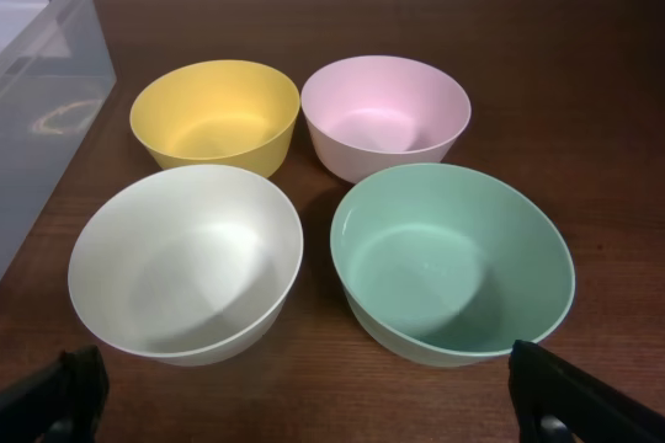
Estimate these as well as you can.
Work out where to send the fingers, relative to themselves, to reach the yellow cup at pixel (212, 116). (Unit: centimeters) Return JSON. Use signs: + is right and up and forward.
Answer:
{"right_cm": -7.5, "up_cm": 1.0, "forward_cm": 27.4}
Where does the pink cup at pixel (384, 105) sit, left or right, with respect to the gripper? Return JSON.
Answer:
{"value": "right"}
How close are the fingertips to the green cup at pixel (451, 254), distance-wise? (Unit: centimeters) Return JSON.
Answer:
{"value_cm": 18.6}
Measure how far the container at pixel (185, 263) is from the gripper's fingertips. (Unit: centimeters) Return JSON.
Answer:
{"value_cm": 17.2}
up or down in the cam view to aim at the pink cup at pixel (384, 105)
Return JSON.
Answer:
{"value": "up"}
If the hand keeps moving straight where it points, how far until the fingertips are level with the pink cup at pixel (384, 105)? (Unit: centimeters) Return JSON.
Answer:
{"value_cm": 27.7}
